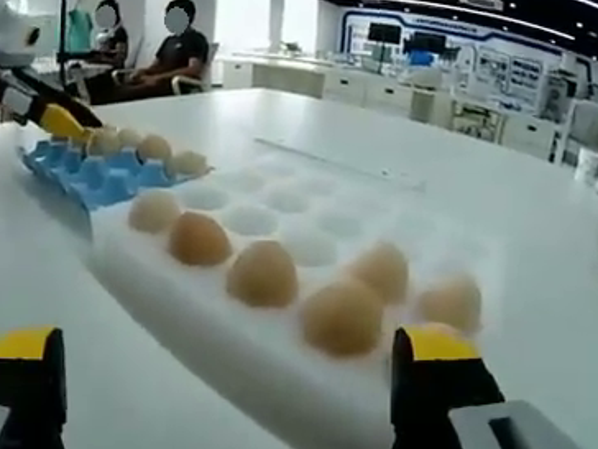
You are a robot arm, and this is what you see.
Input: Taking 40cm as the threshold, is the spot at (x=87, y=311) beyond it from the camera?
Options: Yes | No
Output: No
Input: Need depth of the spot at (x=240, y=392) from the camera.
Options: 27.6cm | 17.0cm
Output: 17.0cm
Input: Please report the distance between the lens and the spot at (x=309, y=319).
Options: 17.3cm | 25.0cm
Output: 17.3cm
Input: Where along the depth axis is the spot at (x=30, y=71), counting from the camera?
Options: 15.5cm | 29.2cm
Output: 29.2cm
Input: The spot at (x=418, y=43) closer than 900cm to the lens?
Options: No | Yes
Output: Yes
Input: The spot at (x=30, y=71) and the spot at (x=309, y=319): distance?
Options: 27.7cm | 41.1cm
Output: 41.1cm
